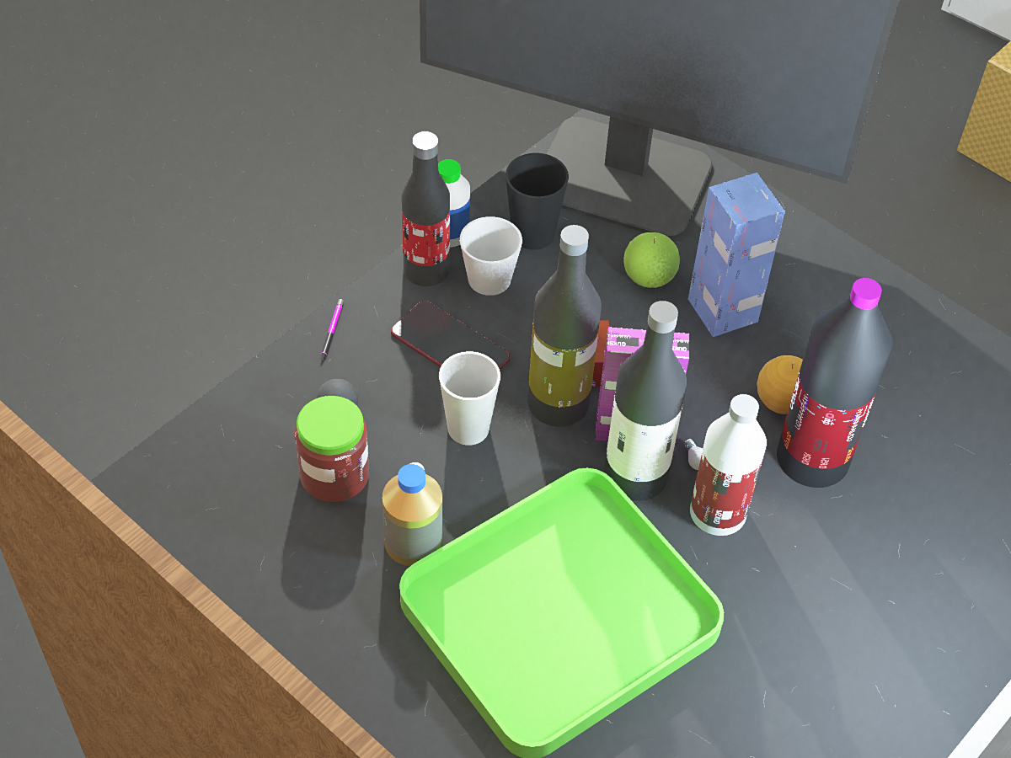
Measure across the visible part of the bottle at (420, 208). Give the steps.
Real size ≈ 5.8 cm
Edges: (402, 208), (449, 208)
Size in pixels = 449 - 402 = 47 px
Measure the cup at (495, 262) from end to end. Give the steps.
Real size ≈ 9.7 cm
Edges: (486, 217), (502, 291)
Size in pixels = √((502 - 486)² + (291 - 217)²) = 76 px
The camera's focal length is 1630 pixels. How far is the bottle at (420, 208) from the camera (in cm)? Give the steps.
Distance = focal length × real size / size in pixels = 1630 × 5.8 / 47 = 201.1 cm
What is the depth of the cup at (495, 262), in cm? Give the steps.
Distance = focal length × real size / size in pixels = 1630 × 9.7 / 76 = 208.0 cm
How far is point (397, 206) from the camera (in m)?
3.199
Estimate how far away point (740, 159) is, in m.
3.310
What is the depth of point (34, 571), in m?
1.809
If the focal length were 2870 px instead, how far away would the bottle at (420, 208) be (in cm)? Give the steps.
Distance = focal length × real size / size in pixels = 2870 × 5.8 / 47 = 354.2 cm
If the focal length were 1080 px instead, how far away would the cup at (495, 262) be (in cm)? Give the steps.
Distance = focal length × real size / size in pixels = 1080 × 9.7 / 76 = 137.8 cm
